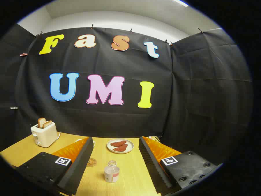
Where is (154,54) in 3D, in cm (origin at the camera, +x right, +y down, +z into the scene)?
(29.5, -57.3, 98.0)

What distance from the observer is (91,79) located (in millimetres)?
798

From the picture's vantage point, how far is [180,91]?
96.8 centimetres

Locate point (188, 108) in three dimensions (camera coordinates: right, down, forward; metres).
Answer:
(0.612, 0.121, 0.852)

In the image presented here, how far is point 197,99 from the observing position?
30.04 inches

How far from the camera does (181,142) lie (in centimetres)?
82.2

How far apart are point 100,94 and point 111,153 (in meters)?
0.574

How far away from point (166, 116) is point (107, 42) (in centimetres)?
115.9

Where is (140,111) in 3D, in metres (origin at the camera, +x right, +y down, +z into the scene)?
(0.098, 0.153, 0.949)

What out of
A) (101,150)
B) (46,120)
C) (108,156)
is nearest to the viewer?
(108,156)

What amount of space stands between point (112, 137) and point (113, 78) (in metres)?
0.675

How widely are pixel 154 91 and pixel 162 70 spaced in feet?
1.056

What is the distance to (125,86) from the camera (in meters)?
0.896

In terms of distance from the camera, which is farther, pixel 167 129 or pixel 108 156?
pixel 167 129

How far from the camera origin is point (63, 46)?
26.76 inches

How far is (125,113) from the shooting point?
90.5cm

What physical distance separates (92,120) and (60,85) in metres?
0.509

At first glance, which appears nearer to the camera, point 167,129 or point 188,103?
point 188,103

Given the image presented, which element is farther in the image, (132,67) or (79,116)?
(132,67)

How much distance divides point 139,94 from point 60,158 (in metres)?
0.906

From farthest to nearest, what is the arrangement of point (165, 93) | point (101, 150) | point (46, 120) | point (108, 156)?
1. point (165, 93)
2. point (46, 120)
3. point (101, 150)
4. point (108, 156)

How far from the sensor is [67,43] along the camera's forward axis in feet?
2.269

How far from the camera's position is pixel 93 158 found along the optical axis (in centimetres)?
41.7
